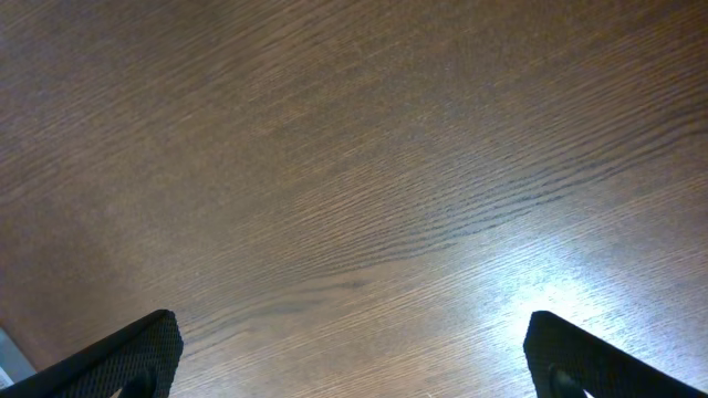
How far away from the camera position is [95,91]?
0.842 ft

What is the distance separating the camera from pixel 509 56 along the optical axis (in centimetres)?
23.8

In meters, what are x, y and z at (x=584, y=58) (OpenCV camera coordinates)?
(0.155, -0.093, 0.236)

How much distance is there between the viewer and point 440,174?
0.843 feet

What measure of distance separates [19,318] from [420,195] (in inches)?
13.74

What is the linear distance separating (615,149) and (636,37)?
0.073 m

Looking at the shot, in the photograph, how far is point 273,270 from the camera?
11.00 inches

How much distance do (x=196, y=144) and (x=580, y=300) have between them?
1.022 ft

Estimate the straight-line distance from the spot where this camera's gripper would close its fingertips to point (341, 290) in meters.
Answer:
0.189

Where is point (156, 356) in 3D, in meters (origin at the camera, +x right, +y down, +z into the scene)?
(-0.046, 0.038, 0.085)

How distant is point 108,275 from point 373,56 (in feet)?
0.878

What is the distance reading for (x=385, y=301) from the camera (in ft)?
0.920

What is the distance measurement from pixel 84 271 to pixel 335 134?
0.763ft

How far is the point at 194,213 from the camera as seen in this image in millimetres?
273

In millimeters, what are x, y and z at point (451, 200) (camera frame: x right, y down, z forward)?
(73, 2, 261)

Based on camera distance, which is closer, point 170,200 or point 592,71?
point 592,71

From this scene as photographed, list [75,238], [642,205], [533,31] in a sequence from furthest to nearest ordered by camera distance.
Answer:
[75,238] → [642,205] → [533,31]

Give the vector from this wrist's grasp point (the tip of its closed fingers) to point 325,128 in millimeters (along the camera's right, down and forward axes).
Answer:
(-17, -84, 159)

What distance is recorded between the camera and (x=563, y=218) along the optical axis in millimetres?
260

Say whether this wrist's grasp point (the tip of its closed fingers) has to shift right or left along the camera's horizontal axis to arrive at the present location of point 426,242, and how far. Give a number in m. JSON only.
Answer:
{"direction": "right", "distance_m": 0.057}

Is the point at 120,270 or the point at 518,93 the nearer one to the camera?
the point at 518,93

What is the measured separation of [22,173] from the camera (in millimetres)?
273

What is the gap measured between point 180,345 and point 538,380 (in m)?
0.094

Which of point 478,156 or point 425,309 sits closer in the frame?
point 478,156

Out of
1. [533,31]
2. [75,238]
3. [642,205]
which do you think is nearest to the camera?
[533,31]

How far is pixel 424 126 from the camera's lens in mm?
251

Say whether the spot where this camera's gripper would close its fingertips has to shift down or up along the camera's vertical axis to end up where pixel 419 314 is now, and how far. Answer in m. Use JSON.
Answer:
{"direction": "down", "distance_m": 0.057}
